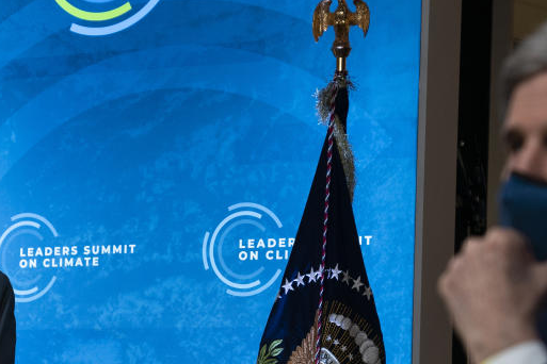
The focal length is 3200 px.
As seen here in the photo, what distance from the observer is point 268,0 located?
36.4 feet

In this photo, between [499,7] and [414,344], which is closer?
[414,344]

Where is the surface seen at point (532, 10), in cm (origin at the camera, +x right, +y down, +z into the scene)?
(136, -90, 1688)

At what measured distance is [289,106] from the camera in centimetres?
1092

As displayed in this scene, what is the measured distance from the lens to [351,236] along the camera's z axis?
9695 mm

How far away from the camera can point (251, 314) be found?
428 inches

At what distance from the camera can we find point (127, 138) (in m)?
11.6

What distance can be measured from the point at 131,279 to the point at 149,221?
216mm

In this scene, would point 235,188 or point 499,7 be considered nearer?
point 235,188

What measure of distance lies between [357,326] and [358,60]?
1.26 meters

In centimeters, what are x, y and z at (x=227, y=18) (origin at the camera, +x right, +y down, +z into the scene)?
(-16, -57, 1127)

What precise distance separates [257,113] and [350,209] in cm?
138

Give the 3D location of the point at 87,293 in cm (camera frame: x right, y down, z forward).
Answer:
(-67, 40, 1158)

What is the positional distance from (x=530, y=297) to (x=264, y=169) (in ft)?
27.1

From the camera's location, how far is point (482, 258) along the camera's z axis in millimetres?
2776

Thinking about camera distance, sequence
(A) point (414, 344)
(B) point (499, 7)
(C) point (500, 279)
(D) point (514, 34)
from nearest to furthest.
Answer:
(C) point (500, 279)
(A) point (414, 344)
(B) point (499, 7)
(D) point (514, 34)

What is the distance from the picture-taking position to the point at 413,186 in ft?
33.8

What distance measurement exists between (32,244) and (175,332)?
892 millimetres

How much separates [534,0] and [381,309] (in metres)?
6.77

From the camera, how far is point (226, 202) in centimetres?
1110

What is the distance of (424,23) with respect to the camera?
34.1 feet

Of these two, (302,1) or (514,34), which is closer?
(302,1)

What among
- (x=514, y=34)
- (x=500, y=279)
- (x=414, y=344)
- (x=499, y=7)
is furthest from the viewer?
(x=514, y=34)
